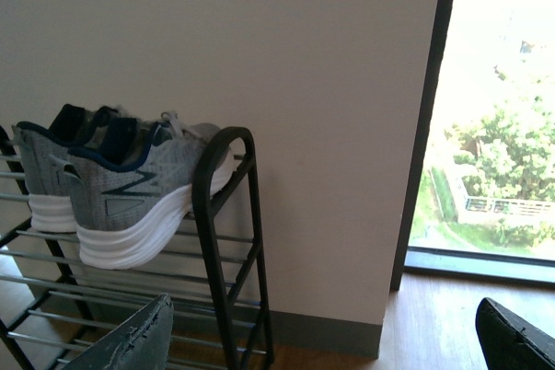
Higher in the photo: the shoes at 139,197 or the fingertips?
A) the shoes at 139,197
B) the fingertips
A
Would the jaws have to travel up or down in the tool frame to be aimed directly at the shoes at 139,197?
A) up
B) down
B
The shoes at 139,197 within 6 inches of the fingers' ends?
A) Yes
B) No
B
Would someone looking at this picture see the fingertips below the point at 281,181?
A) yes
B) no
A
